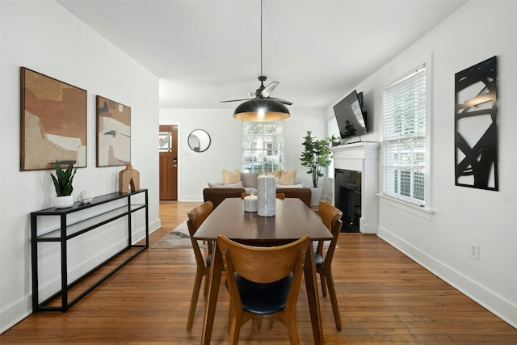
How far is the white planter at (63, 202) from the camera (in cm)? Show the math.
Opposite edges: (53, 202), (74, 201)
True size ≈ 15.6 cm
Apparent size = √((74 - 53)² + (202 - 201)²) = 21 px
Focal length ≈ 270 px
Depth = focal length × true size / apparent size = 270 × 15.6 / 21 = 200.6 cm
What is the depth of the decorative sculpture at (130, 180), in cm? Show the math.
Opposite edges: (129, 164), (129, 191)
True size ≈ 32.7 cm
Apparent size = 191 - 164 = 27 px
Depth = focal length × true size / apparent size = 270 × 32.7 / 27 = 327.0 cm
